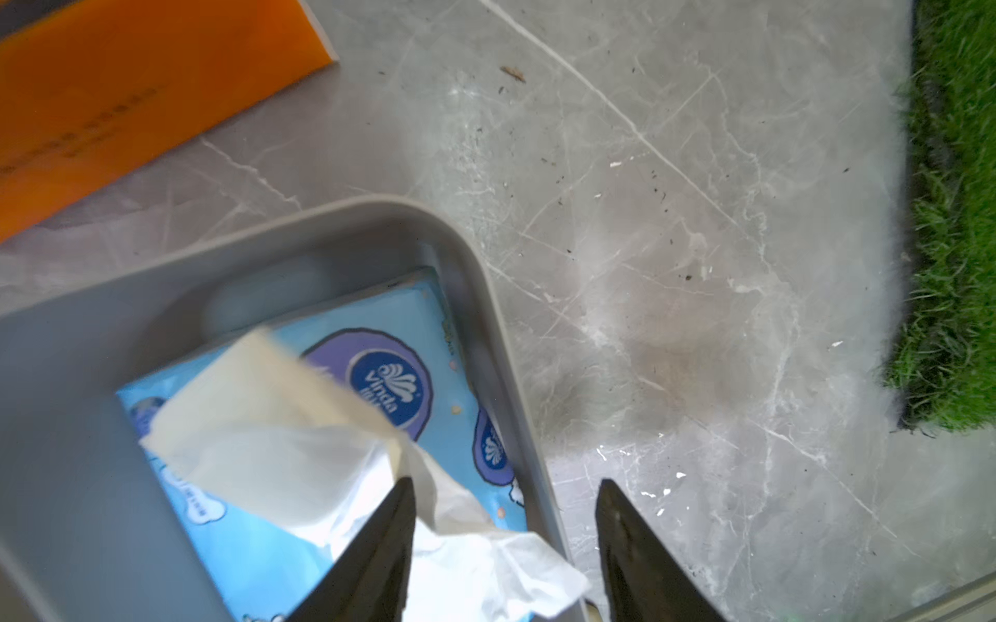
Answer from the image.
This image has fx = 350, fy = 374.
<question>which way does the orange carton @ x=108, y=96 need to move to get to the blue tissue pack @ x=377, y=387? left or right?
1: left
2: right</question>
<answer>2</answer>
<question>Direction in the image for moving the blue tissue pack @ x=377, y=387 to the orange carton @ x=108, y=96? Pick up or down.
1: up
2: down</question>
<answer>1</answer>
